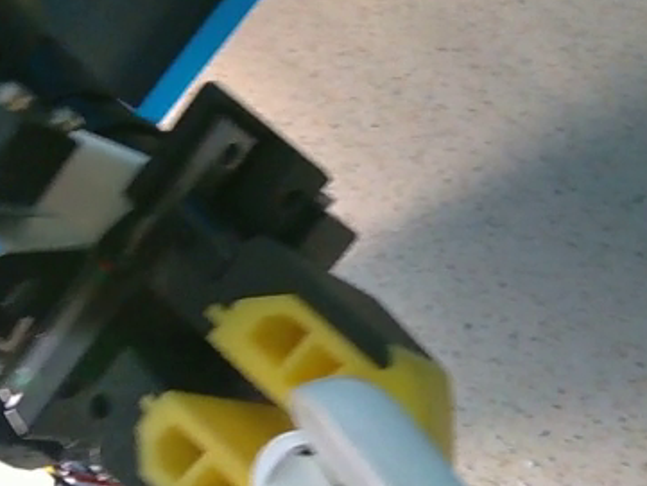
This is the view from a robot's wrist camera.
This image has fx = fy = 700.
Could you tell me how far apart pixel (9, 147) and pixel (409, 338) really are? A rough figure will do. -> 0.10 m
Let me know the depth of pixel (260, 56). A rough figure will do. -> 0.60 m
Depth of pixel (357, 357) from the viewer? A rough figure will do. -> 0.14 m
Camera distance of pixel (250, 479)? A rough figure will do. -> 0.15 m
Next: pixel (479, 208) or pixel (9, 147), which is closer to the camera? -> pixel (9, 147)
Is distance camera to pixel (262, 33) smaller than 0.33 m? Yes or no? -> no
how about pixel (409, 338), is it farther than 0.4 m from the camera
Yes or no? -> no
